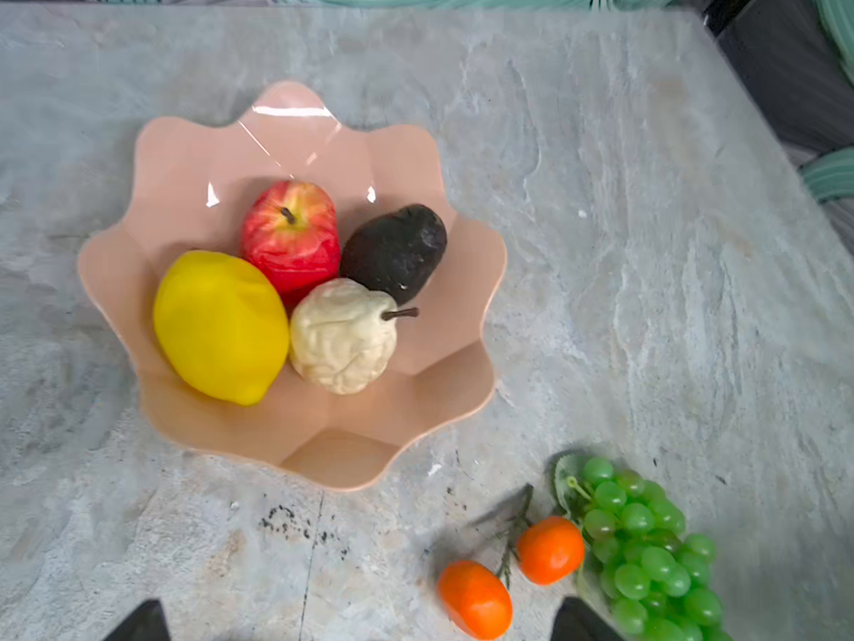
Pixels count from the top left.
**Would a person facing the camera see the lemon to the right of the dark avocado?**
yes

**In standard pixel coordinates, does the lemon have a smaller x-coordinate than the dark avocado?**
yes

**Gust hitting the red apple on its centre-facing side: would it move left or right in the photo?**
left

